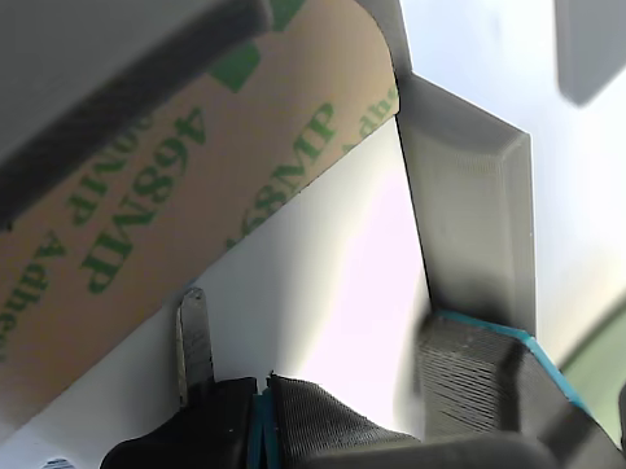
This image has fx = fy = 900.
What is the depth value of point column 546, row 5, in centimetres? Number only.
31.2
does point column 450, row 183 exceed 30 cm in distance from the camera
No
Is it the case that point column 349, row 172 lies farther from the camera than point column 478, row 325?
No
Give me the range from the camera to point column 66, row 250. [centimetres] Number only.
9.2
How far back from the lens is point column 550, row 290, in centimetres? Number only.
44.4
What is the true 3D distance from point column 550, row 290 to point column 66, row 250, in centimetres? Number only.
38.3
